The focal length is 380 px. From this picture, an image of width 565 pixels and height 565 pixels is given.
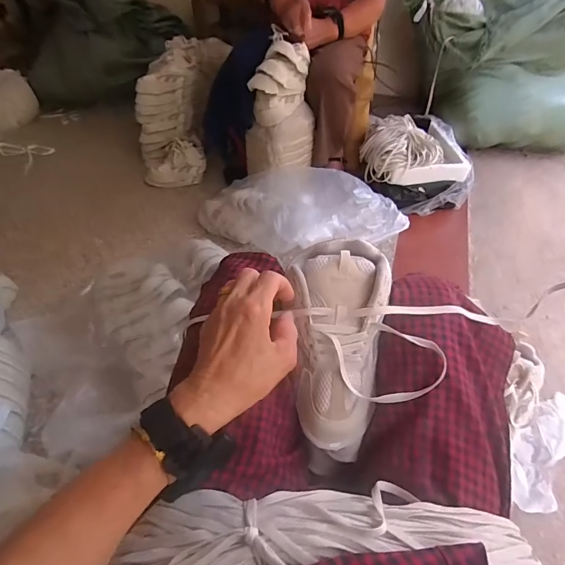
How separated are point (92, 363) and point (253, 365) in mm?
631

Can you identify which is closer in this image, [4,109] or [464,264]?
[464,264]

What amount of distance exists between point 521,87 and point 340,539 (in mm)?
1690

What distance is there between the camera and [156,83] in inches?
51.55

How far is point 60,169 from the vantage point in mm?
1446

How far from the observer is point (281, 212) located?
3.313 feet

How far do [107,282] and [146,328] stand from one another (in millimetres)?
182

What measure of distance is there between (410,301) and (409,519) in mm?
206

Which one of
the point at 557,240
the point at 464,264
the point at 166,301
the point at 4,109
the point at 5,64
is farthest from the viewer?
the point at 5,64

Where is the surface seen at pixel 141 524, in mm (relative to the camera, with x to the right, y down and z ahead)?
(-122, 209, 333)

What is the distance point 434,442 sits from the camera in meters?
0.350

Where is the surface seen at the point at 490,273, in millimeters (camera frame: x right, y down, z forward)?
(611, -26, 1132)

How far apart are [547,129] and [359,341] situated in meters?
1.631

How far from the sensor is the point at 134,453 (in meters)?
0.272

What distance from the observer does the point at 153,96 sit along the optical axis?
1335 millimetres

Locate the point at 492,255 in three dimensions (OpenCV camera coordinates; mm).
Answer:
(646, -82, 1185)

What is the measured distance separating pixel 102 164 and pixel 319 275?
1.400 metres

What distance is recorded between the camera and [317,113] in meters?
1.145

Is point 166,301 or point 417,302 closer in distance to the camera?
point 417,302

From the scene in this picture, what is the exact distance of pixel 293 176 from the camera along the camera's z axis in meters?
1.156

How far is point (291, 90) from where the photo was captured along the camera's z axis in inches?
41.95

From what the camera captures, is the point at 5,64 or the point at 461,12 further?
the point at 5,64

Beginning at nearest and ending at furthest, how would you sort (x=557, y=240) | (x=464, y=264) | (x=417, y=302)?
(x=417, y=302) < (x=464, y=264) < (x=557, y=240)
